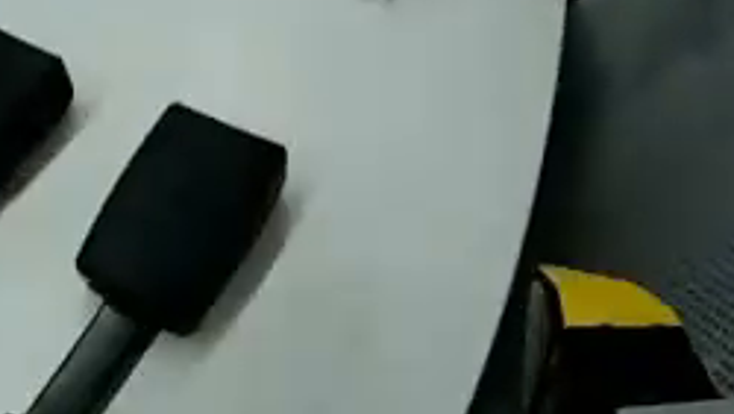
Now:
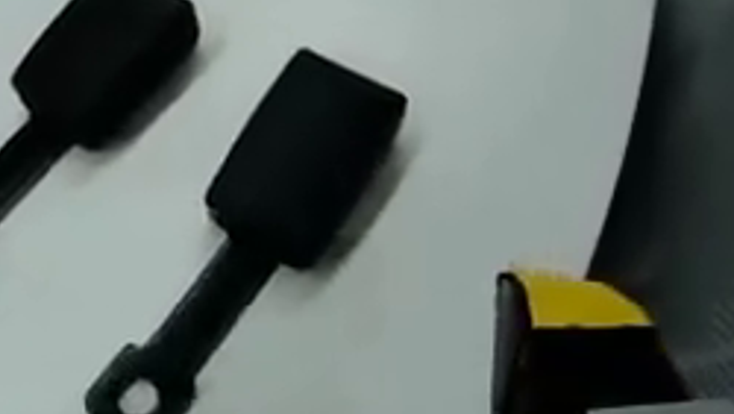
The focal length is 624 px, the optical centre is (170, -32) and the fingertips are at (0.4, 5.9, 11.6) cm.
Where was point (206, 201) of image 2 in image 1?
[78, 266]
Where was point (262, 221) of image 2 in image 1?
[139, 285]
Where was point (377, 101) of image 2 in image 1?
[254, 153]
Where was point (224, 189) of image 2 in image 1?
[96, 253]
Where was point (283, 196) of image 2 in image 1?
[159, 259]
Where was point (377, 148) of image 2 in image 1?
[258, 203]
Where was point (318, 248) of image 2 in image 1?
[200, 311]
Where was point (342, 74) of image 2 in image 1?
[215, 128]
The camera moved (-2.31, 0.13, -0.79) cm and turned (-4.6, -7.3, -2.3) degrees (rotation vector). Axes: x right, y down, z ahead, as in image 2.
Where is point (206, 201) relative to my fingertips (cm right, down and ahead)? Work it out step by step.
In image 1: (78, 266)
Lens distortion: too large to triangulate
Depth by eye ≈ 21.0 cm
Right of the camera ≈ 1.3 cm
Down from the camera ≈ 8.2 cm
From the fingertips = (right, down, depth) − fingertips = (1.3, 8.2, 21.0) − (0.4, 5.9, 11.6) = (0.9, 2.3, 9.4) cm
Would the fingertips close on that exact spot? no
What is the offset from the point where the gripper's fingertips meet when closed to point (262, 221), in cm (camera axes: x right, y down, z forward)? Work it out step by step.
In image 1: (139, 285)
Lens distortion: too large to triangulate
Depth by eye ≈ 19.9 cm
Right of the camera ≈ 3.1 cm
Down from the camera ≈ 8.6 cm
From the fingertips = (right, down, depth) − fingertips = (3.1, 8.6, 19.9) − (0.4, 5.9, 11.6) = (2.7, 2.7, 8.3) cm
Would the fingertips close on that exact spot? no
